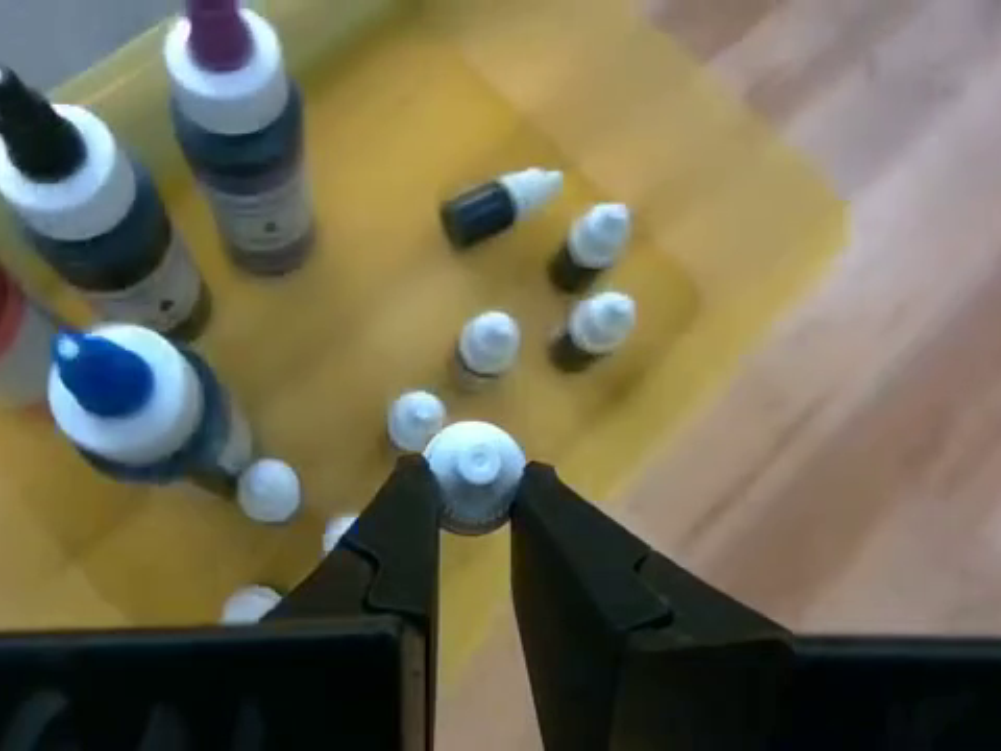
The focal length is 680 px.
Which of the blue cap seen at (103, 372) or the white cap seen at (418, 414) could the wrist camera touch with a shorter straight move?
the blue cap

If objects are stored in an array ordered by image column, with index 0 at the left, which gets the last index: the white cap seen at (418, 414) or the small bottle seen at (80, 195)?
the white cap

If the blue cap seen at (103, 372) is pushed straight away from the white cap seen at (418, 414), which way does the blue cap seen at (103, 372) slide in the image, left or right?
left

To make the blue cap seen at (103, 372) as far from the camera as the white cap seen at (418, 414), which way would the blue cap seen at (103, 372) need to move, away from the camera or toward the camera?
away from the camera

